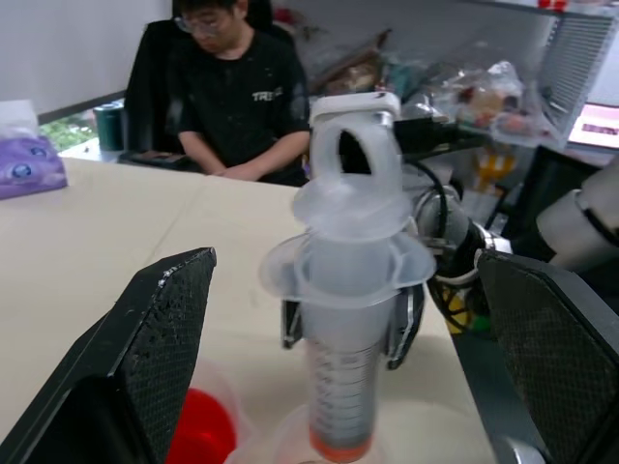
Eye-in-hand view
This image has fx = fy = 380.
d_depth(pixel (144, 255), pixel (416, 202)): 193 mm
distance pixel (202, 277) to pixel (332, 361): 91 mm
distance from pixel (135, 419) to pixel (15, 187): 653 mm
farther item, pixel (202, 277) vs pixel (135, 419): Pixel (202, 277)
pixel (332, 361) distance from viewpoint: 165 mm
